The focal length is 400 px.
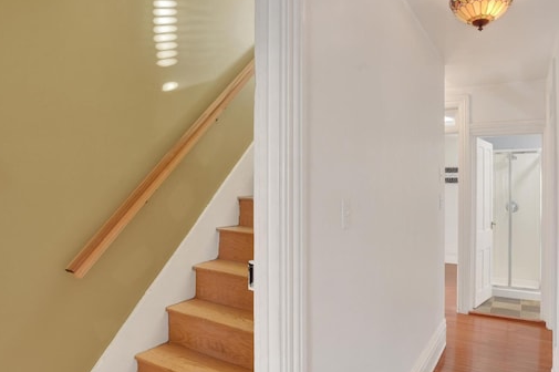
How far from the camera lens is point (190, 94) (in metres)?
2.51

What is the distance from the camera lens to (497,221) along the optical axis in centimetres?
536

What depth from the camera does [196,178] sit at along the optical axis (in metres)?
2.53

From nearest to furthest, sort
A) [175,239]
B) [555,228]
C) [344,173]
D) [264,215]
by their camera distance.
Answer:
[264,215]
[344,173]
[175,239]
[555,228]

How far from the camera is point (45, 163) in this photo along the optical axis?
1.79 meters

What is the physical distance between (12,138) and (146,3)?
1037 millimetres

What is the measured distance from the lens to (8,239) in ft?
5.44

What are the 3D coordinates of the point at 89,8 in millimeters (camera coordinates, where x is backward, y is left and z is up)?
(-1957, 890, 833)

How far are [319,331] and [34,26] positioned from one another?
1.69m

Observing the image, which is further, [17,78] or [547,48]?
[547,48]

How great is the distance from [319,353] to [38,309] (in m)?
1.21

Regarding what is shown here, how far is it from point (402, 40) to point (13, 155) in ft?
6.79

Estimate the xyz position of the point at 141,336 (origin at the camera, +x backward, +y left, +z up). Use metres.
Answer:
(-2.13, 0.72, -0.79)

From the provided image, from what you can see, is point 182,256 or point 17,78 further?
point 182,256

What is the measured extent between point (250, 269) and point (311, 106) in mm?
617

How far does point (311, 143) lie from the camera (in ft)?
4.48

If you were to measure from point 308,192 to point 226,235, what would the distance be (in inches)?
53.1

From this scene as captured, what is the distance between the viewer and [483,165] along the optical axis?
446 centimetres

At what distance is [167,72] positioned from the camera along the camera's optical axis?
236 cm

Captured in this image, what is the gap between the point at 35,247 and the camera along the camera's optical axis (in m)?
1.74

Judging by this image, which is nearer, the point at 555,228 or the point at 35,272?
the point at 35,272

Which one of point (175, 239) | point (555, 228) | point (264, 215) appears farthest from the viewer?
point (555, 228)

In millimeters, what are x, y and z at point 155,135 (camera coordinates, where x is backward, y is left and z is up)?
(-2278, 685, 279)
